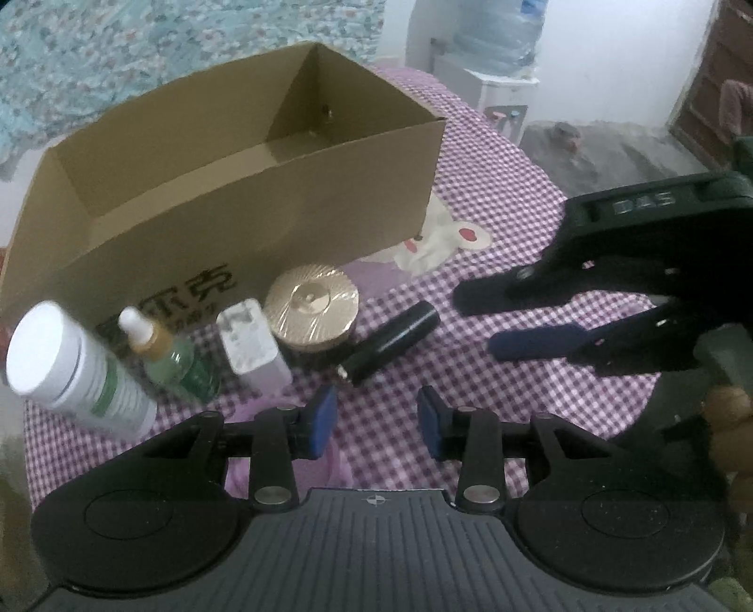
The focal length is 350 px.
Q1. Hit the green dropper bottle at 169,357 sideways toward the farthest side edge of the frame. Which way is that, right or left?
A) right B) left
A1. A) right

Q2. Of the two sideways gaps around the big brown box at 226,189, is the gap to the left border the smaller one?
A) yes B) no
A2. A) yes

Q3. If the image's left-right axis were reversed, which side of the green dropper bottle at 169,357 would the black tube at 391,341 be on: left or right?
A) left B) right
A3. A) left

